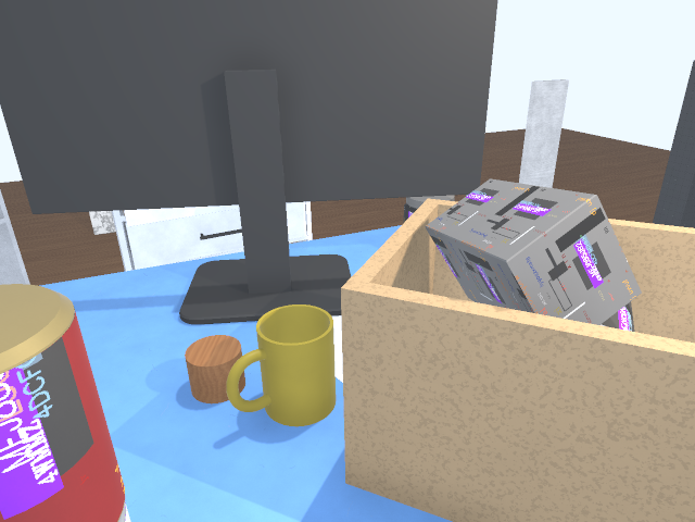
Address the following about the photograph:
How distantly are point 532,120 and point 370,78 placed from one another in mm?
2332

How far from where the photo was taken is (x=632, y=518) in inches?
11.50

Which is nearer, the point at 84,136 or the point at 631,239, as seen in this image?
the point at 631,239

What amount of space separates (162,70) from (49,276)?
94.39 inches

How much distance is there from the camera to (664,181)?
2508mm

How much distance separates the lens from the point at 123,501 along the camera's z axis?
0.24 metres

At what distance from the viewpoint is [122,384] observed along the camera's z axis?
19.67 inches

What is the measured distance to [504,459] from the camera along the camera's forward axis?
12.35 inches

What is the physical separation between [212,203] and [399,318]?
38.9 centimetres

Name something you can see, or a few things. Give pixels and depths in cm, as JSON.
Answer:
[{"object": "cylinder", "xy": [212, 367], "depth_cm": 45.4}, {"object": "monitor", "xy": [245, 119], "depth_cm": 55.7}, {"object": "mug", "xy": [291, 367], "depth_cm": 41.5}, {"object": "box", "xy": [535, 251], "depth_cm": 28.4}]

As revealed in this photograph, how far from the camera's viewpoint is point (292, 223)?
5.211 feet

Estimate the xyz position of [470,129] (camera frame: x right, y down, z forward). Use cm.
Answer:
(15.2, -16.1, 61.4)

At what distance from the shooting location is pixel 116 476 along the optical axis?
23.0 centimetres

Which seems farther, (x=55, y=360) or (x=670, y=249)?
(x=670, y=249)

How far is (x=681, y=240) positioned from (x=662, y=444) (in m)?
0.19

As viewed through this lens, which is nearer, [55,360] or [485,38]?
[55,360]

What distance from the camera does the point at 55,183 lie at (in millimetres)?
592

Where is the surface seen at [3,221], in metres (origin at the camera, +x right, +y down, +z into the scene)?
(-0.799, -0.092, 1.158)
